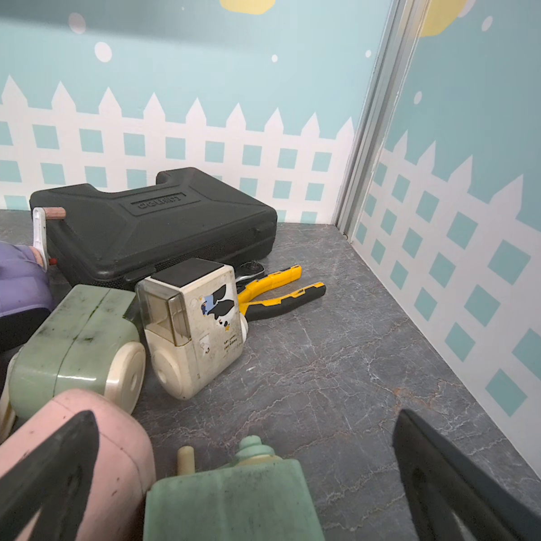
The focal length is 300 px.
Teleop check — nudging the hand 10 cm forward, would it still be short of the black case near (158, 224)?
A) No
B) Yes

B)

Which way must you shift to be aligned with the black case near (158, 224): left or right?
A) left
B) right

A)

